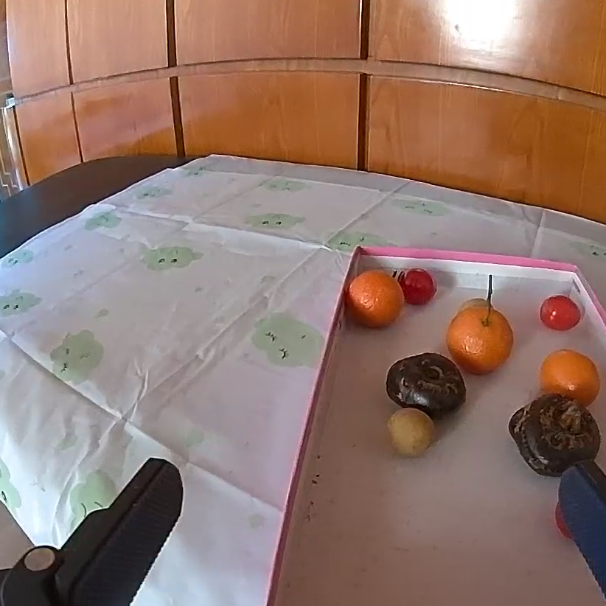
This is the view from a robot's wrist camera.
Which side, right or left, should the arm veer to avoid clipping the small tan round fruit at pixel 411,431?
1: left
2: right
1: left
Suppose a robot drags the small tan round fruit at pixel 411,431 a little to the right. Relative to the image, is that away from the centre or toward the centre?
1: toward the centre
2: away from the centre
2: away from the centre
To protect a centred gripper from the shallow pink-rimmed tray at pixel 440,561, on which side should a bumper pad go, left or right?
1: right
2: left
1: right
